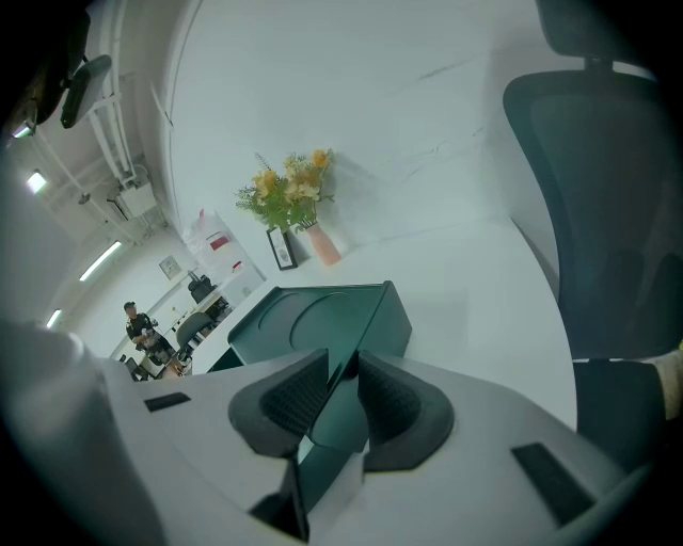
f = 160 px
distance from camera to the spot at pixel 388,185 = 34.3cm
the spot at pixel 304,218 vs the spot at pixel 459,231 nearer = the spot at pixel 459,231
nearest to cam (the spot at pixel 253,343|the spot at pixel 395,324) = the spot at pixel 395,324
